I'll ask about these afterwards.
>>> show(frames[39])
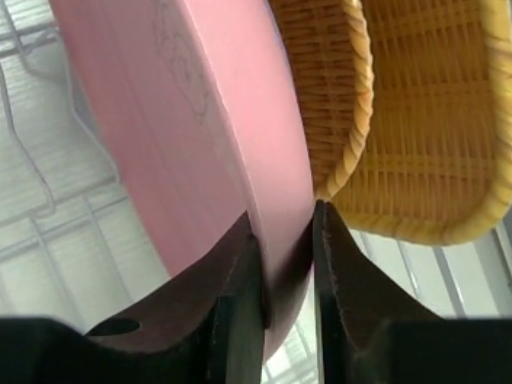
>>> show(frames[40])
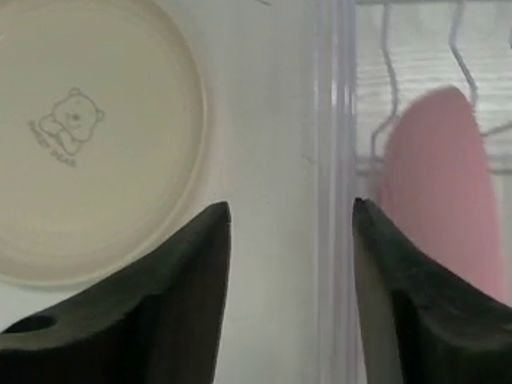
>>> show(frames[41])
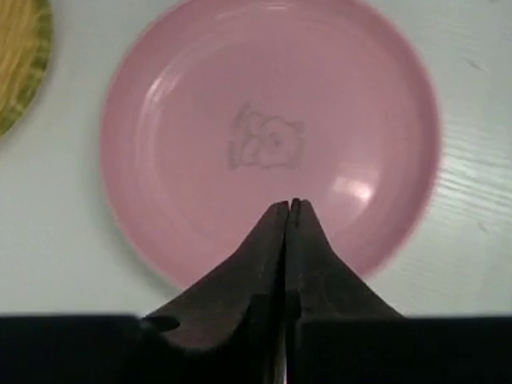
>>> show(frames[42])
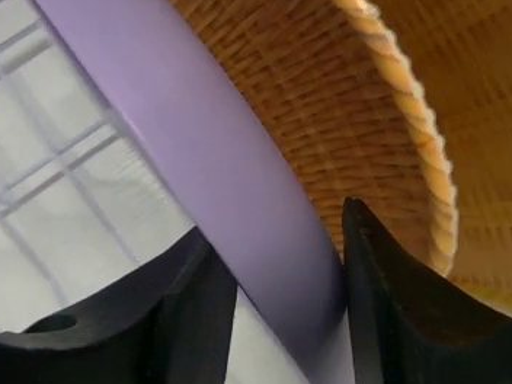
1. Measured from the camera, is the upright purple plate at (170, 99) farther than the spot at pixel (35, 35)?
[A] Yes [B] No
[B]
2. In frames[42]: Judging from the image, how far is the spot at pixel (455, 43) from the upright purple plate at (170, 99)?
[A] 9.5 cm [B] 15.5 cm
[A]
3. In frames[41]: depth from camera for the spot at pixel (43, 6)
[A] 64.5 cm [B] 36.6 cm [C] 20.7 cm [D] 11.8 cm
[B]
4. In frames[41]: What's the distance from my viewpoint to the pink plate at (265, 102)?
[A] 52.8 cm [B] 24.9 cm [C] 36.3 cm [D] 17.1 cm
[C]
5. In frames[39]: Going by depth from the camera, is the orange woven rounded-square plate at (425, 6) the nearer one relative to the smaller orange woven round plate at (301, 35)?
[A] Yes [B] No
[A]
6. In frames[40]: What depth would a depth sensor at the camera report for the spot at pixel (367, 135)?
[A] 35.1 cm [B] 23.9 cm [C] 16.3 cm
[A]
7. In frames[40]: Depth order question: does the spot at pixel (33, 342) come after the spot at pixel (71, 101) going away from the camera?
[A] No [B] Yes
[A]
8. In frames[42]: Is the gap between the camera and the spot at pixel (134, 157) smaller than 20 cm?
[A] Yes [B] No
[B]
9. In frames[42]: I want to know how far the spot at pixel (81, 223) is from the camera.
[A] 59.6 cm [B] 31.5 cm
[B]
